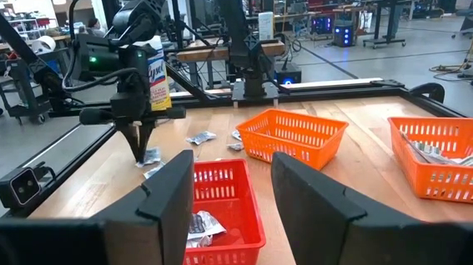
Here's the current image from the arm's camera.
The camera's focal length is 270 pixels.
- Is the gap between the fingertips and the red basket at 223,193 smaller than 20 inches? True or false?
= true
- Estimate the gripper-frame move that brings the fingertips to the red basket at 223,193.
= right: 0.6 inches; down: 7.0 inches; forward: 9.5 inches
